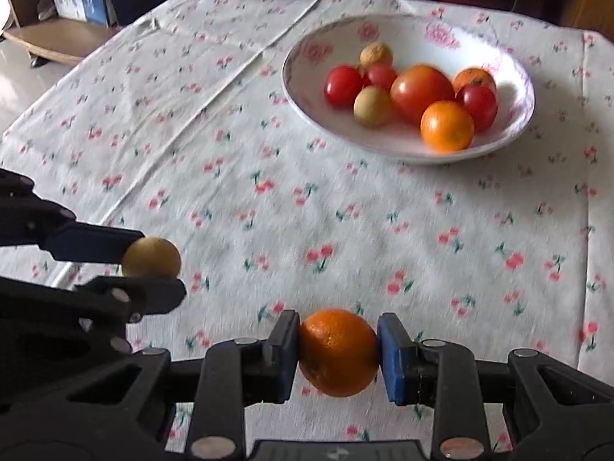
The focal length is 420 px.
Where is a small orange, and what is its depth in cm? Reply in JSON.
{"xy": [338, 353], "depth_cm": 12.6}
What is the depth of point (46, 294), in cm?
11.0
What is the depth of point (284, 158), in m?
0.280
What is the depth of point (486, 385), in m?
0.086
